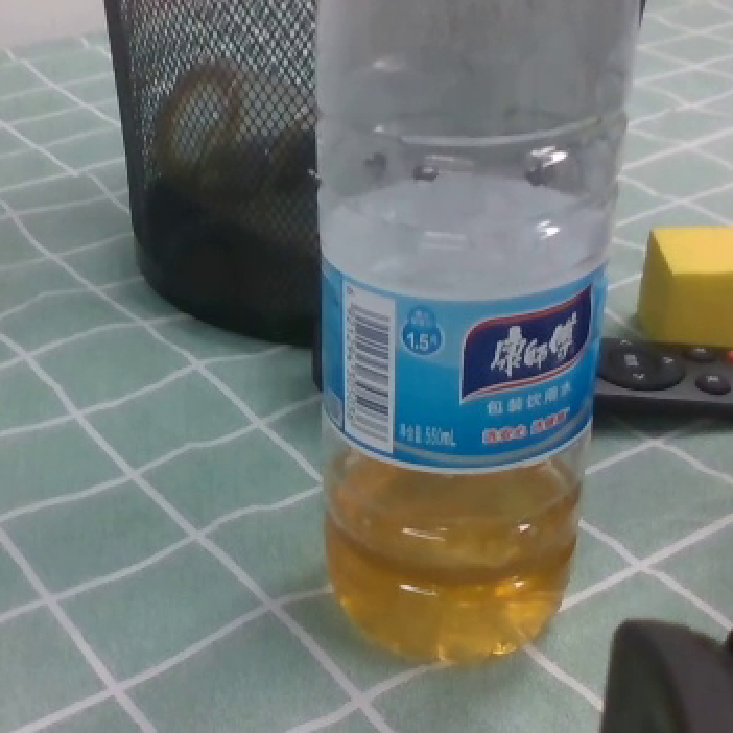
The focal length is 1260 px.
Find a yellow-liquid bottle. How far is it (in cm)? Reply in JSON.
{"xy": [462, 243], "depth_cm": 25.2}
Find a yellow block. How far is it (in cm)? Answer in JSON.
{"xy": [708, 285], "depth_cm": 41.3}
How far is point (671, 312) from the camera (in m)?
0.42
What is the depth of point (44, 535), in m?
0.37
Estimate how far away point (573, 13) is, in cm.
23.4
